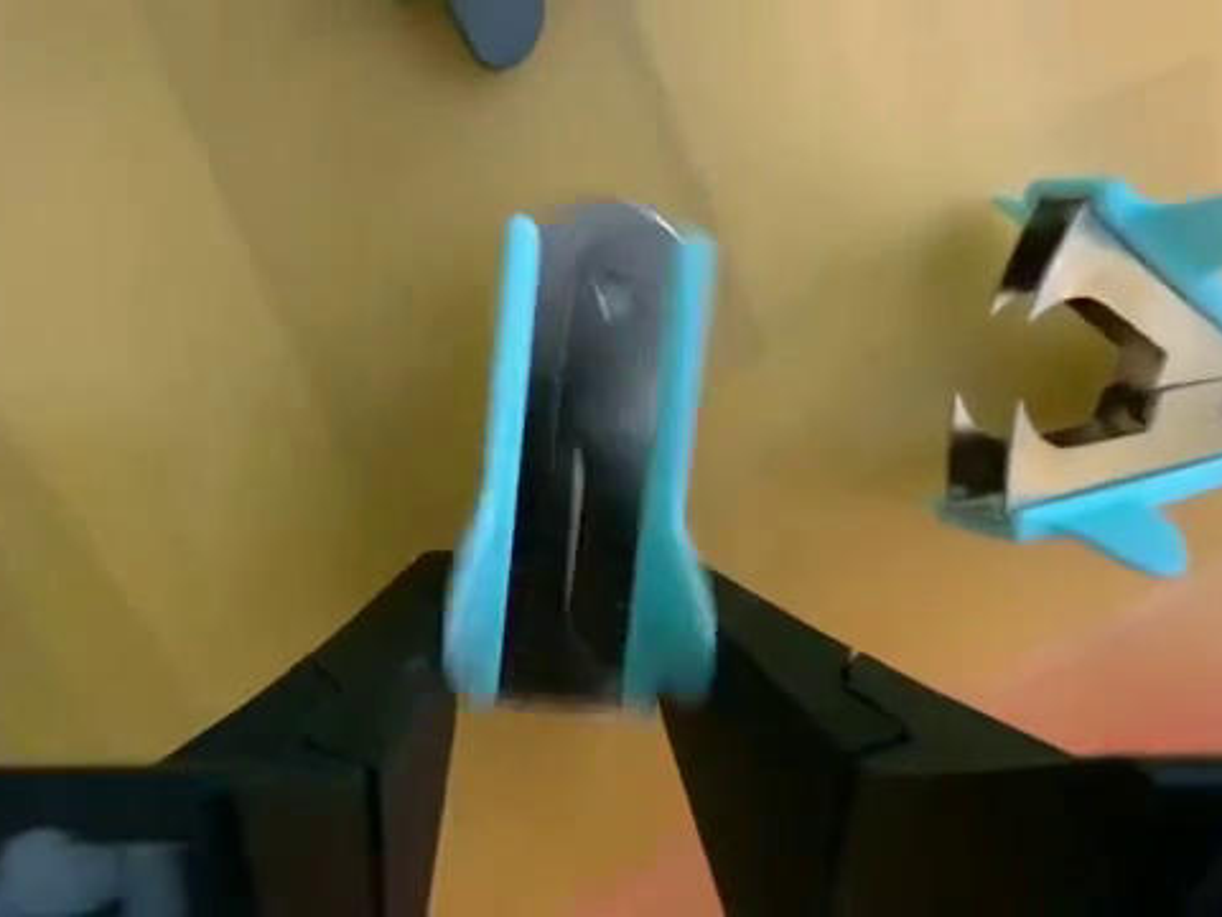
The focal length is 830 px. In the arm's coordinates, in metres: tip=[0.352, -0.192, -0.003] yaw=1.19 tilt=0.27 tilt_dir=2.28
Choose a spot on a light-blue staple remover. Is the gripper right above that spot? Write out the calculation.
Light-blue staple remover: pixel (576, 459)
Going straight down, the gripper lands at: (570, 599)
Gap right in the picture ≈ -0.003 m
Gap up in the picture ≈ 0.021 m
Picture right, in the arm's axes = (cos(yaw), sin(yaw)) = (cos(1.19), sin(1.19)) = (0.372, 0.928)
Picture up, in the arm's axes = (-sin(yaw), cos(yaw)) = (-0.928, 0.372)
Move = gap right × picture right + gap up × picture up = -0.003 × (0.372, 0.928) + 0.021 × (-0.928, 0.372) = (-0.021, 0.005) m
Goal = tip + move = (0.352, -0.192) + (-0.021, 0.005) = (0.331, -0.187) m
Length of the move = √((-0.021)² + 0.005²) = 0.022 m
Lined up (within 0.02 m)? 0.022 ≥ 0.02, so no
